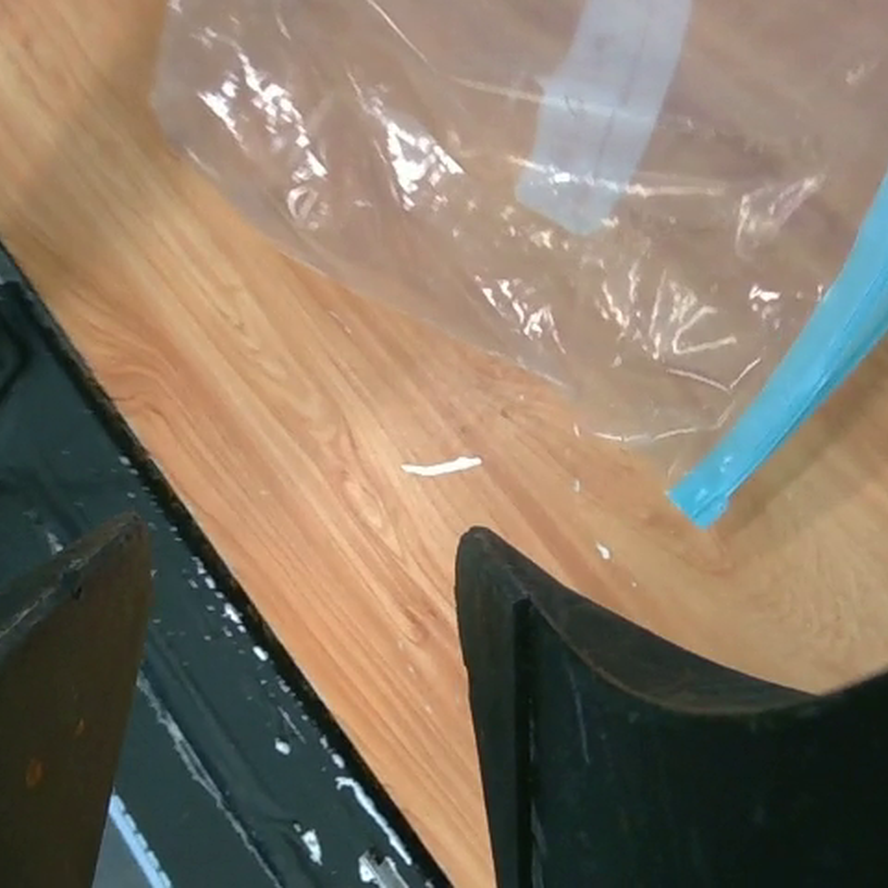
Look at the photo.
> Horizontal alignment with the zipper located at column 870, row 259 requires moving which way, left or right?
right
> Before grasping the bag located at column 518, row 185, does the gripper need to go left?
No.
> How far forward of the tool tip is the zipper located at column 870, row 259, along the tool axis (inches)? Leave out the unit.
3.8
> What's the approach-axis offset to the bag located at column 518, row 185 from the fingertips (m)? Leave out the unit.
0.198
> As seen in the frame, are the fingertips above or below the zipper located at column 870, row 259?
Below.
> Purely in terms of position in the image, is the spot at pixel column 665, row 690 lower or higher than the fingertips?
Lower.
